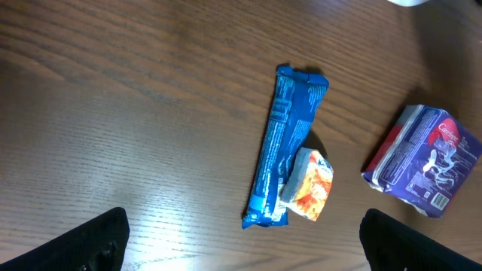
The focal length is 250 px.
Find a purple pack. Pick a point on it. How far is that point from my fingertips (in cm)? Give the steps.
Where the fingertips would meet: at (240, 222), depth ≈ 9.5 cm
Purple pack: at (424, 161), depth ≈ 31.3 cm
Ahead = object depth - fingertip depth = 31.3 - 9.5 = 21.8 cm
Right of the fingertips ≈ 23.6 cm
Down from the fingertips ≈ -0.1 cm
Total distance = sqrt(ahead^2 + right^2 + down^2) = sqrt(21.8^2 + 23.6^2 + (-0.1)^2) = 32.1 cm
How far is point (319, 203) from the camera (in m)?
0.286
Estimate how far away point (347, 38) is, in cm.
29.8
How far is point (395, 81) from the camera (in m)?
0.332
